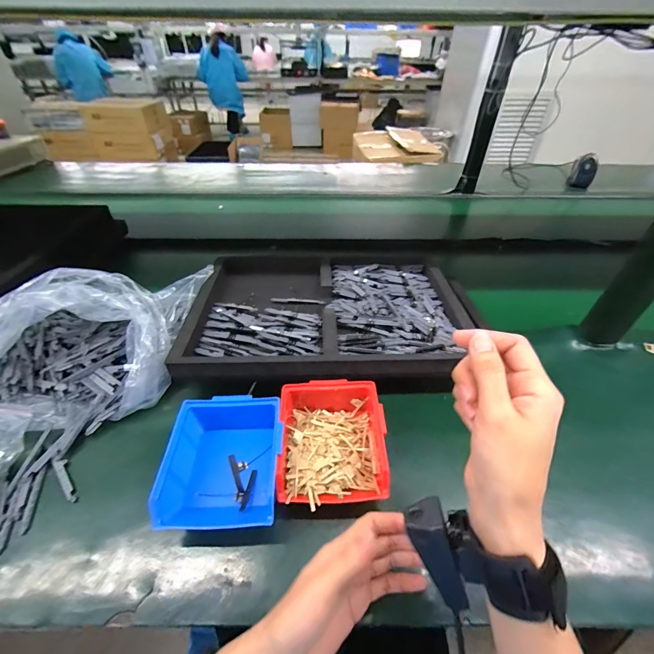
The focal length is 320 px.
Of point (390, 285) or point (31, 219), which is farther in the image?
point (31, 219)

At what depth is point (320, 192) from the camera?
105.9 centimetres

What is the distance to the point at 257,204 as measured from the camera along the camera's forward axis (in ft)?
3.33

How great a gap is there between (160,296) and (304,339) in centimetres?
26.3

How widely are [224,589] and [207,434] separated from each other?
176mm

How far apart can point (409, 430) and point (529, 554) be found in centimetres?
39.3

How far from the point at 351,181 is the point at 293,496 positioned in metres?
1.14

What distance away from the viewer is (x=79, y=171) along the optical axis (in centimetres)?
118.2

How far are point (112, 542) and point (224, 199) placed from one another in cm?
88.0

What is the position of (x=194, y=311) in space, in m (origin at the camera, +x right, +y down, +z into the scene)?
(-0.207, -0.025, 0.502)

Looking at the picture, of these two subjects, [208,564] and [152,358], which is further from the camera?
[152,358]

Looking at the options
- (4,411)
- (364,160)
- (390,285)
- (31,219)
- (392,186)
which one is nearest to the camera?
(4,411)

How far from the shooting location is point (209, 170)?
51.05 inches

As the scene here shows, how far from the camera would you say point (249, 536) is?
354mm

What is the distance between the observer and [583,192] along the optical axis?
112.3cm

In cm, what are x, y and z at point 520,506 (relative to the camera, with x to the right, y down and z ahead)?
(11.6, 10.8, 19.3)

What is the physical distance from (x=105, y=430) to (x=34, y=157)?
144.3cm

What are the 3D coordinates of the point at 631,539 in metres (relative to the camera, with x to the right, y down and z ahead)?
(0.366, 0.256, 0.387)

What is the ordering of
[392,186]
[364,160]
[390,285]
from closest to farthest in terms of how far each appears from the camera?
[390,285], [392,186], [364,160]

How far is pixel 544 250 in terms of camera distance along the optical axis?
797 mm

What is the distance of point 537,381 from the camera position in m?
0.21

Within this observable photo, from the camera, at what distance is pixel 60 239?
0.71 meters

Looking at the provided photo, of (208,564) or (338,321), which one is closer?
(208,564)
